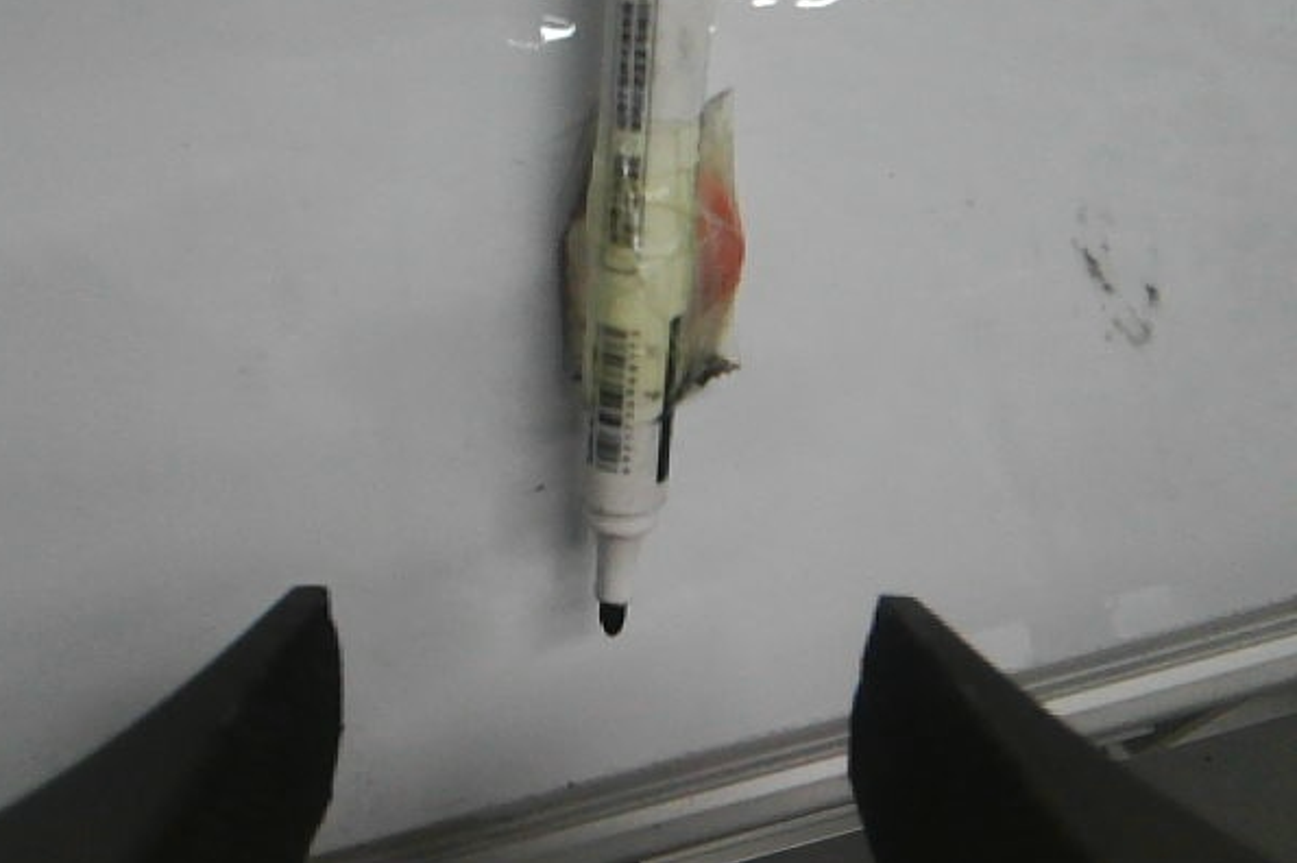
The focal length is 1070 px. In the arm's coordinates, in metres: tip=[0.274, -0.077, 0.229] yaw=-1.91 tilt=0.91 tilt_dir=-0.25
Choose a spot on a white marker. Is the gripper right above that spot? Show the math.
White marker: at (641, 275)
Spot straight below the gripper: (637, 829)
Error right in the picture ≈ 0.005 m
Error up in the picture ≈ 0.059 m
Picture right, in the arm's axes = (cos(yaw), sin(yaw)) = (cos(-1.91), sin(-1.91)) = (-0.333, -0.943)
Picture up, in the arm's axes = (-sin(yaw), cos(yaw)) = (0.943, -0.333)
Move = error right * picture right + error up * picture up = 0.005 * (-0.333, -0.943) + 0.059 * (0.943, -0.333) = (0.054, -0.024) m
Target = tip + move = (0.274, -0.077) + (0.054, -0.024) = (0.328, -0.101) m
Distance to move = sqrt(0.054^2 + (-0.024)^2) = 0.059 m
Lined up (within 0.02 m)? 0.059 >= 0.02, so no
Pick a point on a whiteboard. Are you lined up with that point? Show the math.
Whiteboard: at (210, 319)
Spot straight below the gripper: (637, 829)
Error right in the picture ≈ -0.064 m
Error up in the picture ≈ 0.062 m
Picture right, in the arm's axes = (cos(yaw), sin(yaw)) = (cos(-1.91), sin(-1.91)) = (-0.333, -0.943)
Picture up, in the arm's axes = (-sin(yaw), cos(yaw)) = (0.943, -0.333)
Move = error right * picture right + error up * picture up = -0.064 * (-0.333, -0.943) + 0.062 * (0.943, -0.333) = (0.080, 0.040) m
Target = tip + move = (0.274, -0.077) + (0.080, 0.040) = (0.354, -0.037) m
Distance to move = sqrt(0.080^2 + 0.040^2) = 0.089 m
Lined up (within 0.02 m)? 0.089 >= 0.02, so no
